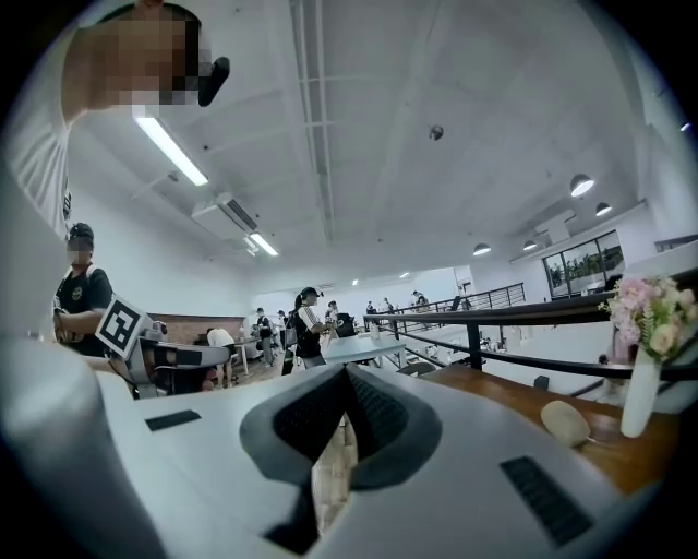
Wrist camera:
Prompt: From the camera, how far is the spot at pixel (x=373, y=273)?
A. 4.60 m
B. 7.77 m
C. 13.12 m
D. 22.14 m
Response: A

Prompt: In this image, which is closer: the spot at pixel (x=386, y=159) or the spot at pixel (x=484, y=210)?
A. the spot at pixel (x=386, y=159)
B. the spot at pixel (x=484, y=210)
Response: A

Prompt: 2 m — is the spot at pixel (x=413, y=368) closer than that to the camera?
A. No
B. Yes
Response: B

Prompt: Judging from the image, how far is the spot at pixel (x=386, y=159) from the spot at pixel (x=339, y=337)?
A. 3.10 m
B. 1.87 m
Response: A

